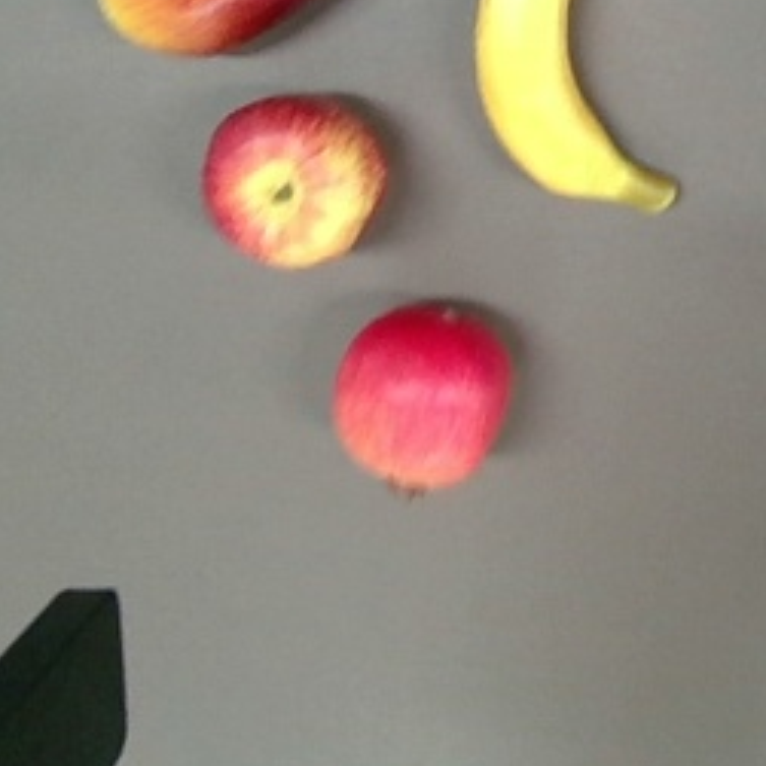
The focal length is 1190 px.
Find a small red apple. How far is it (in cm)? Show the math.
Location: (294, 166)
Edges: (202, 181), (386, 181)
Span in pixels = 386 - 202 = 184 px
Real span ~ 7.5 cm
Distance from the camera = focal length * real span / span in pixels = 1190 * 7.5 / 184 = 48.5 cm
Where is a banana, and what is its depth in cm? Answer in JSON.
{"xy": [544, 120], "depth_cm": 49.4}
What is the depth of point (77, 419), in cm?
59.7
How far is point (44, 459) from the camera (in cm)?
60.5
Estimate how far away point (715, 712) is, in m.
0.590
